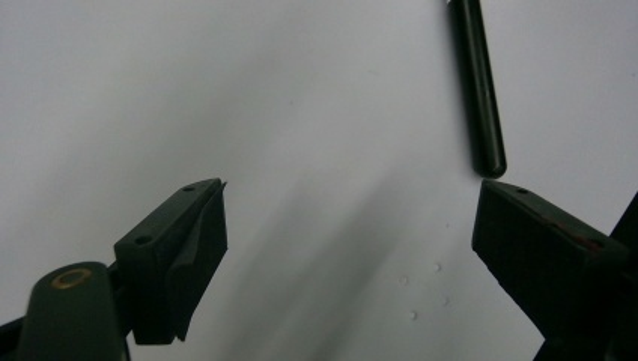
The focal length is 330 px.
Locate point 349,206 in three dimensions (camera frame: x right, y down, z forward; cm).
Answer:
(1.2, 1.0, 13.3)

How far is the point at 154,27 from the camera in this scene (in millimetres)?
129

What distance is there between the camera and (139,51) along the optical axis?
0.13 m

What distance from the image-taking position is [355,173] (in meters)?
0.13

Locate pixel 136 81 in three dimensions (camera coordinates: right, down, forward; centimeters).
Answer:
(-7.3, -3.9, 12.8)

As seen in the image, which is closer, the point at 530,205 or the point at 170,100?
the point at 530,205

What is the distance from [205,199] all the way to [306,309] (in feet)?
0.23

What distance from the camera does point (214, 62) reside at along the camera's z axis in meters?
0.13

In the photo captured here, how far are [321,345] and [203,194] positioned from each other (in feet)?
0.28

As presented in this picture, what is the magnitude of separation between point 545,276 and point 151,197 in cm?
13.0

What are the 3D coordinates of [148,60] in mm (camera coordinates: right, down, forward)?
(-68, -48, 129)

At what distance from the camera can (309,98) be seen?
0.435ft

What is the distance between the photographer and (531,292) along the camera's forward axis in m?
0.07

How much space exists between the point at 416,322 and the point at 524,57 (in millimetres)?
122

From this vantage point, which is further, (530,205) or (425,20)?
(425,20)

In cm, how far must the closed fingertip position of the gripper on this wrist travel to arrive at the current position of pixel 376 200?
2.5

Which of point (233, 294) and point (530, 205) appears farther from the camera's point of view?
point (233, 294)

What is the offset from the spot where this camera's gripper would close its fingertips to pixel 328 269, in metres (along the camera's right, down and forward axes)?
(-0.006, 0.028, 0.019)

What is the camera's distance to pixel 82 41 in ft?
0.42

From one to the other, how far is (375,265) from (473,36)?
0.327 feet

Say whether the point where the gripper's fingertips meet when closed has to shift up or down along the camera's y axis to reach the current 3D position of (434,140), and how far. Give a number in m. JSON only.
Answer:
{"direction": "up", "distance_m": 0.024}

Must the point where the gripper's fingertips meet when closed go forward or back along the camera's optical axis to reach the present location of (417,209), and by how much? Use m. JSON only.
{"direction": "forward", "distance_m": 0.022}

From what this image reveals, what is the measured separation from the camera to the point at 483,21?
0.456 feet

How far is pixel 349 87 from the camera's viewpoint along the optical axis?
0.13m

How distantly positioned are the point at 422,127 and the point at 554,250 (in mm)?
78
